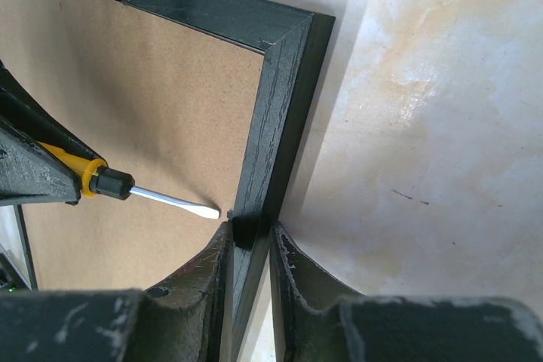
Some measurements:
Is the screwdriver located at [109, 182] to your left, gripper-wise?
yes
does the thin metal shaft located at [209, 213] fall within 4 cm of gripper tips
yes
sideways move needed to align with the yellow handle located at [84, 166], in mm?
Something like 80 mm left.
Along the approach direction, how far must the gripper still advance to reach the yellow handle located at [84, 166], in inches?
0.9 in ahead.
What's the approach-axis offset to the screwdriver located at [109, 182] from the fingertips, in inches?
Around 0.7 in to go.
